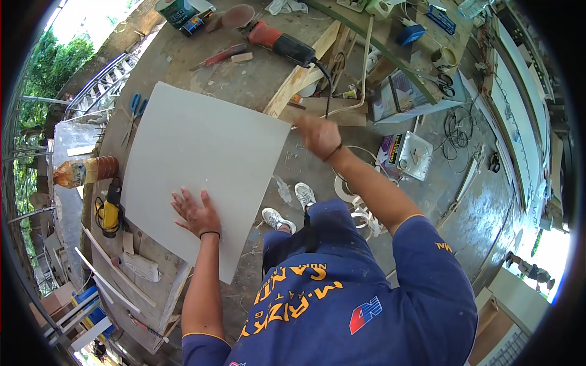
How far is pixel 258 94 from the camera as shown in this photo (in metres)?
0.447

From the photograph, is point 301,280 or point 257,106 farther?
point 257,106

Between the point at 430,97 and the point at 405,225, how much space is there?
396 mm

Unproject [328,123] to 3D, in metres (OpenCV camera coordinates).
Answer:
(0.088, -0.124, 0.390)

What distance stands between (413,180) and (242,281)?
1623 millimetres

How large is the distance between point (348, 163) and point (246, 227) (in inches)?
11.21

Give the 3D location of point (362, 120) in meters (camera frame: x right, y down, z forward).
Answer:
(0.530, -0.429, 1.220)

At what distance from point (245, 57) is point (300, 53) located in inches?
5.80

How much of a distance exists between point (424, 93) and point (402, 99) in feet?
1.604

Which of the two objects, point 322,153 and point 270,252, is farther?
point 270,252

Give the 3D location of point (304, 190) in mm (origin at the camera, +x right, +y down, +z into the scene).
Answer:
(113, 68, 1247)

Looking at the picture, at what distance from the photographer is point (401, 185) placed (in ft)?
4.014

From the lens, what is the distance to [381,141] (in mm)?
1229

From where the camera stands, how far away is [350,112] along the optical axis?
119.6 centimetres

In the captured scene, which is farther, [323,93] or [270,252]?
[323,93]

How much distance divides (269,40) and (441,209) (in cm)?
181.2

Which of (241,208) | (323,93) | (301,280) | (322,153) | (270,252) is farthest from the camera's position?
(323,93)

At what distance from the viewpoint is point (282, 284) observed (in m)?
0.280

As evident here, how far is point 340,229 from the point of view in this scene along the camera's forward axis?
52.3 cm

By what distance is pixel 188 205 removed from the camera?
1.411ft

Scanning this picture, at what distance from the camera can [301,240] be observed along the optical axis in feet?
1.631

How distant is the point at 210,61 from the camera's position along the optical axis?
1.398 ft

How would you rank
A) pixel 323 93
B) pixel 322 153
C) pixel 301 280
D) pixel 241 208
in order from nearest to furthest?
pixel 301 280, pixel 322 153, pixel 241 208, pixel 323 93
